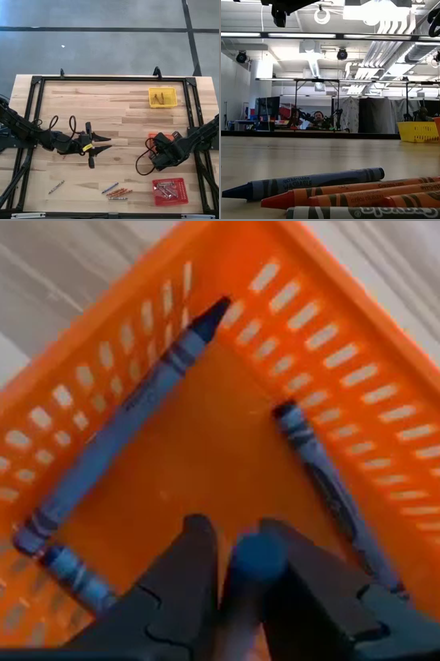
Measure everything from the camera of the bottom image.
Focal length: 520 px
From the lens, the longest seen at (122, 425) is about 5.9 in away.
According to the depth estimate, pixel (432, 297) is 7.5 in from the camera.
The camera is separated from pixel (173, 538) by 6.4 in.
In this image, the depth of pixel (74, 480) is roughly 5.8 in.
